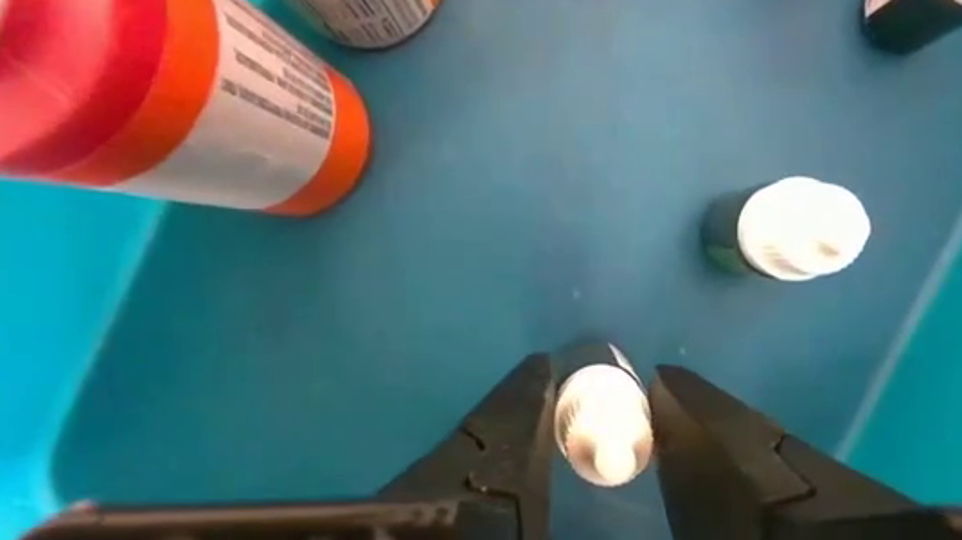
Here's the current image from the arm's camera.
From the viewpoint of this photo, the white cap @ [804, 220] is 9.2 centimetres away.
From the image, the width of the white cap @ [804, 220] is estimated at 2.1 centimetres.
